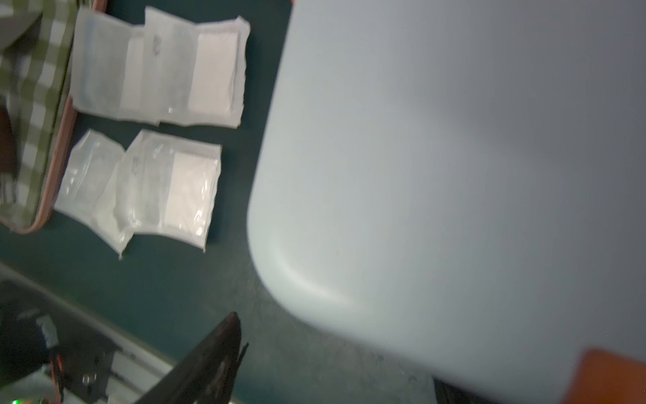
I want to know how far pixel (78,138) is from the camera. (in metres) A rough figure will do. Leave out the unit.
0.28

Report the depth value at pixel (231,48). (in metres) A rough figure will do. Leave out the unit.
0.23

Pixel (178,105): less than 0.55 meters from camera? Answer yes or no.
Yes

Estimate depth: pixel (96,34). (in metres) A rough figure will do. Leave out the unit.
0.25

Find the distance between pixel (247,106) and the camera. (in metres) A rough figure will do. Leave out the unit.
0.23

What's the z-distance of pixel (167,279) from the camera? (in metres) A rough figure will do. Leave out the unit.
0.25

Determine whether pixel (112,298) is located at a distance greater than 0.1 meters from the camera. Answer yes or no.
Yes

